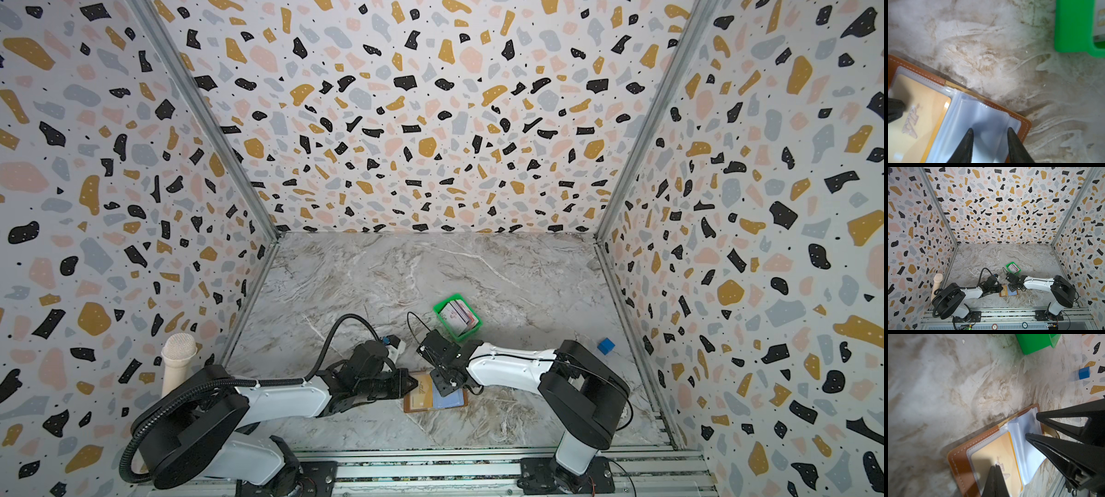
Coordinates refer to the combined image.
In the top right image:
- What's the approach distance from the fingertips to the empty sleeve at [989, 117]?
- around 0.6 cm
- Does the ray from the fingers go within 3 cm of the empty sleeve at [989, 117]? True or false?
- true
